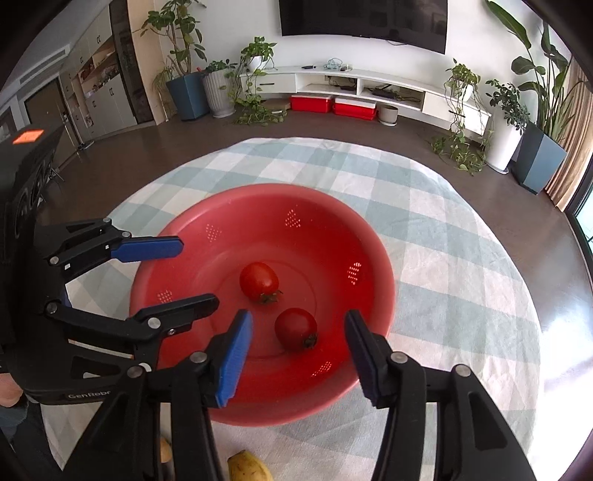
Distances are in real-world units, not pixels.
distance pixel (452,180) to pixel (195,378) - 1.513 meters.
camera depth of pixel (256,383) - 0.137 meters.
estimated depth of pixel (452,180) - 1.097 meters.
depth at pixel (136,135) - 2.087 meters.
